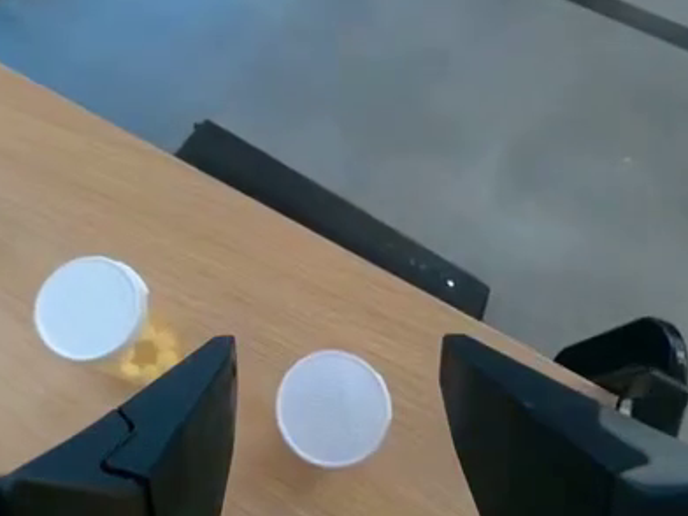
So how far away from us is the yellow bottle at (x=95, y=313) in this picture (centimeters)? 13.1 cm.
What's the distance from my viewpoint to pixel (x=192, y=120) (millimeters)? 1327 mm.
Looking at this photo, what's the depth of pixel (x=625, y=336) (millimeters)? 350 mm.
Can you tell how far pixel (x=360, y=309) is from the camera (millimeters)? 204 mm.
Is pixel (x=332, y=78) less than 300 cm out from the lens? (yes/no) Yes.
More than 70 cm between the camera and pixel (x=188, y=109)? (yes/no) Yes.
